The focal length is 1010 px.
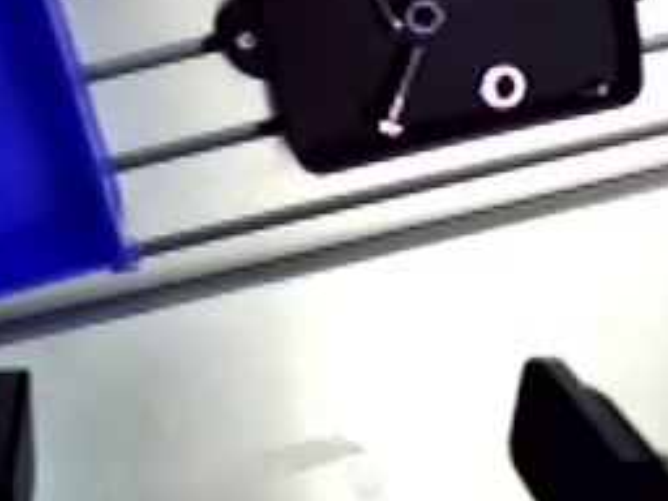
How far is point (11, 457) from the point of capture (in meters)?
0.132

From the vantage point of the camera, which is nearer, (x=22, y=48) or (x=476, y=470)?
(x=22, y=48)

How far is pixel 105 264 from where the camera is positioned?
1.573 ft

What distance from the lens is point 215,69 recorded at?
0.501 m

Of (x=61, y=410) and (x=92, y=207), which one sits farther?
(x=61, y=410)

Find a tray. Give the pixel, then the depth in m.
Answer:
(397, 90), 0.510 m

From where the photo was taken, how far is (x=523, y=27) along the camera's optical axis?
52.0 centimetres

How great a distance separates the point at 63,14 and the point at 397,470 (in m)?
0.332

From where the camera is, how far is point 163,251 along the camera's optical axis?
535mm

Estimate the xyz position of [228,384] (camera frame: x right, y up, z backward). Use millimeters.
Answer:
(-59, -76, -560)

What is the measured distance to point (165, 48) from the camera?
498 millimetres

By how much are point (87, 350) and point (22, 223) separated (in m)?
0.081

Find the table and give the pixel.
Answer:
[306,374]

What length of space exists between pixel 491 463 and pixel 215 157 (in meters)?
0.262

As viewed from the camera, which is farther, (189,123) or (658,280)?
(658,280)

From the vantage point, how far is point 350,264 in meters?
0.547

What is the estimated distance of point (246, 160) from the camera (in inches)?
20.55

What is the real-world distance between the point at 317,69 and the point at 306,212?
8.1cm

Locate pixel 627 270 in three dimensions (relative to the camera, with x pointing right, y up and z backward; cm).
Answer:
(17.8, -1.1, -58.4)

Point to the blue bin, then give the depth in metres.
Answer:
(16,191), 0.500 metres
